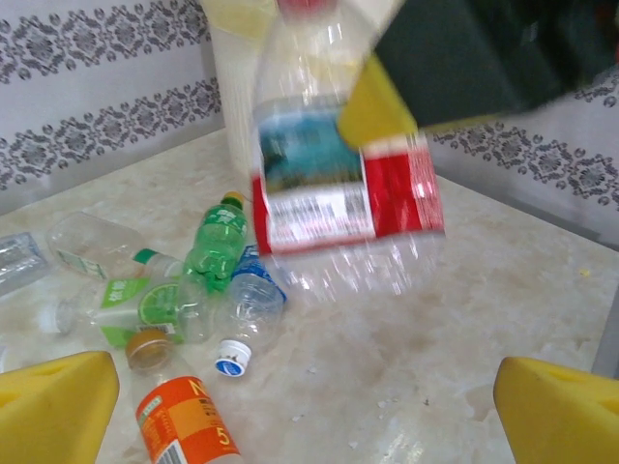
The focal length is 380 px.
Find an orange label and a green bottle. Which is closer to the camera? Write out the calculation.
Orange label: at (184, 429), depth ~ 27.6 cm
Green bottle: at (214, 256), depth ~ 42.2 cm
Compare the depths: 27.6 < 42.2
Closer: orange label
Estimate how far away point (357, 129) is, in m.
0.16
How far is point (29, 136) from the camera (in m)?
0.53
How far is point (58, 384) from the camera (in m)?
0.07
